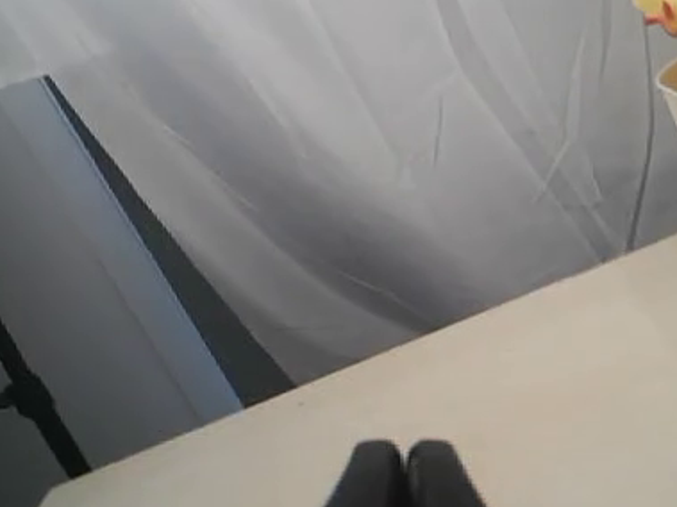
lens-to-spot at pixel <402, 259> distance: 90.7 centimetres.
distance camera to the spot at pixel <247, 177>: 90.5 centimetres.
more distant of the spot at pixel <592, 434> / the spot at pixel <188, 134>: The spot at pixel <188, 134>.
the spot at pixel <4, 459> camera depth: 107.2 centimetres.
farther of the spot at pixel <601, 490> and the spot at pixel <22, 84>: The spot at pixel <22, 84>.
